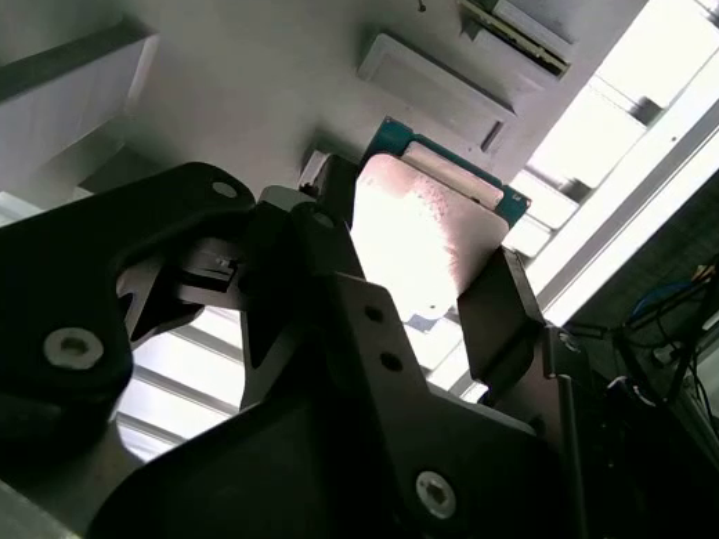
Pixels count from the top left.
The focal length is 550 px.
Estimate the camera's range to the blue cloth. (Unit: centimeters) I can't answer that: there isn't a blue cloth in the photo.
